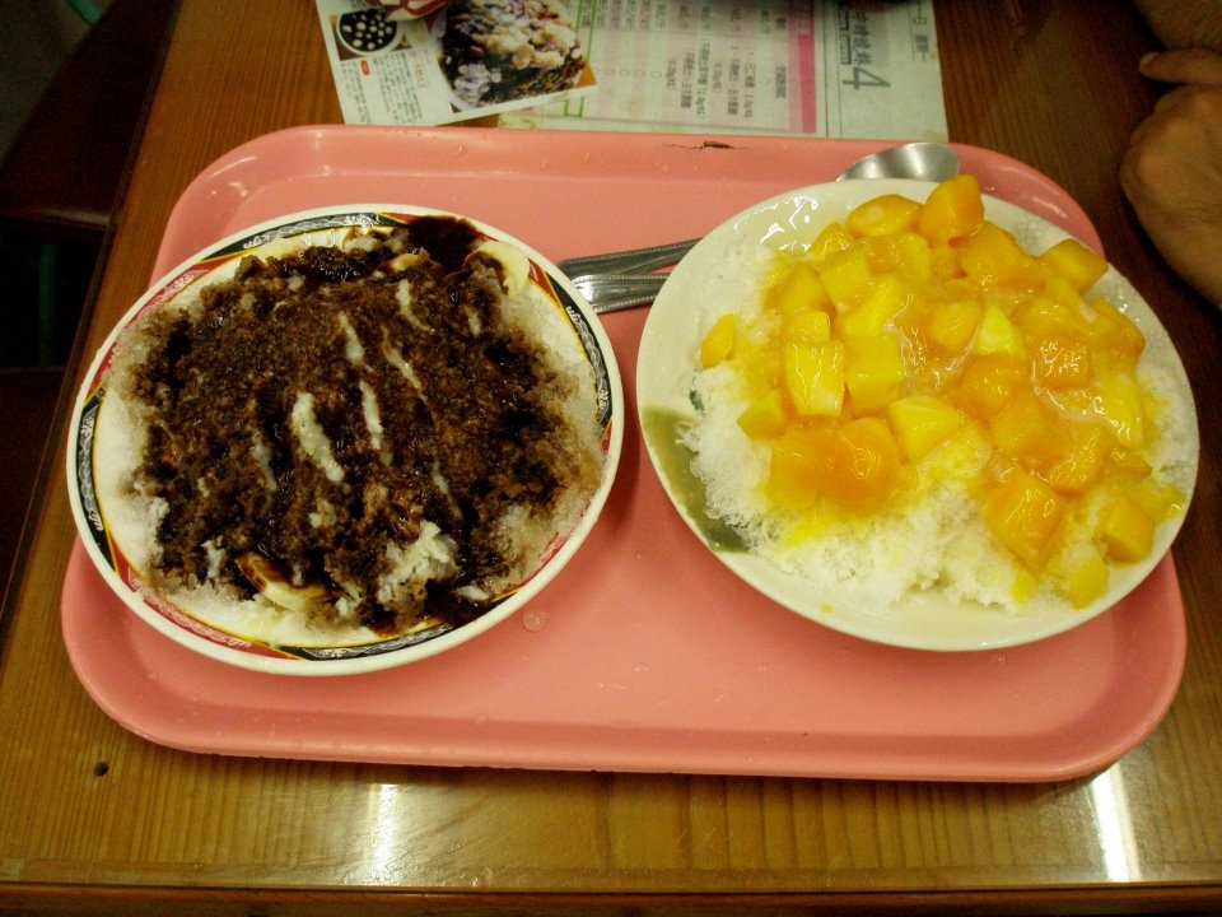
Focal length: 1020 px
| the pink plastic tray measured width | 25.1 cm |
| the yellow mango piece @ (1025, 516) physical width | 2.7 cm |
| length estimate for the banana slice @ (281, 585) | 3.5 cm |
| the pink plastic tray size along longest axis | 40.9 cm |
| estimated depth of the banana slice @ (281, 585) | 35.3 cm |
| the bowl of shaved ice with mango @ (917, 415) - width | 20.9 cm |
